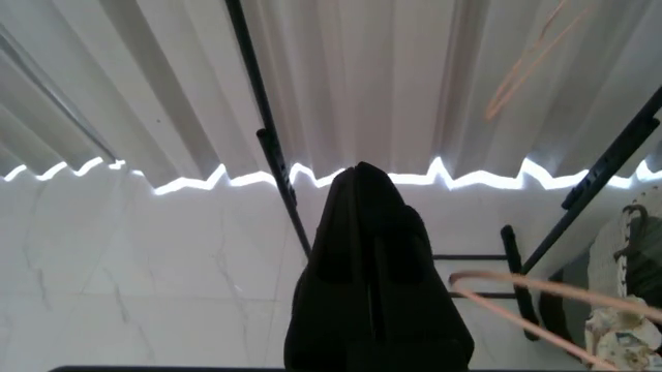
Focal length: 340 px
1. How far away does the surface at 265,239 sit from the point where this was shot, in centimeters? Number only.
136.7
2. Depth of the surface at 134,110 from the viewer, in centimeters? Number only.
126.5
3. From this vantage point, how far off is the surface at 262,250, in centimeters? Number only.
133.8
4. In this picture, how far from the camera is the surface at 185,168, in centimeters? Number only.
150.8
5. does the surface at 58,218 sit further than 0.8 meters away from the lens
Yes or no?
Yes
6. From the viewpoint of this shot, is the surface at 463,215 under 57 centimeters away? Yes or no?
No
